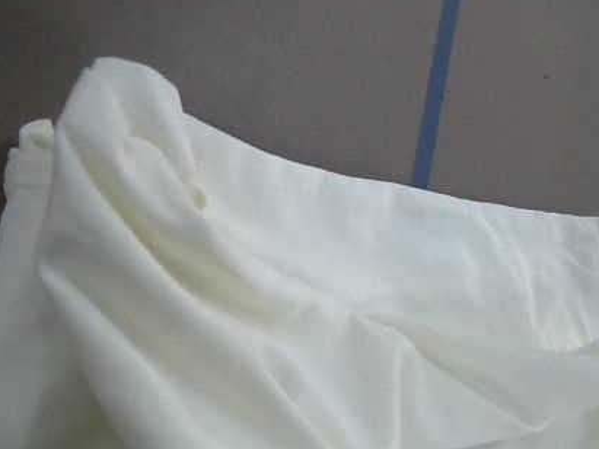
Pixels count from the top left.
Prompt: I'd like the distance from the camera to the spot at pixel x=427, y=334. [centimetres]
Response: about 26.2 cm

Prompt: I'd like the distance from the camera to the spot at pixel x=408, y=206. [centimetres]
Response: about 27.3 cm

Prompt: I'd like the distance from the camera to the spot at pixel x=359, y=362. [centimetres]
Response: about 23.3 cm

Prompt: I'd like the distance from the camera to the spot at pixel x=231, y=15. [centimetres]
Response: about 24.2 cm

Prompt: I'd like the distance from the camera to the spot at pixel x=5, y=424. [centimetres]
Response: about 17.3 cm

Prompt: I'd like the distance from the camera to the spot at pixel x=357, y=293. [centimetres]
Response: about 24.7 cm

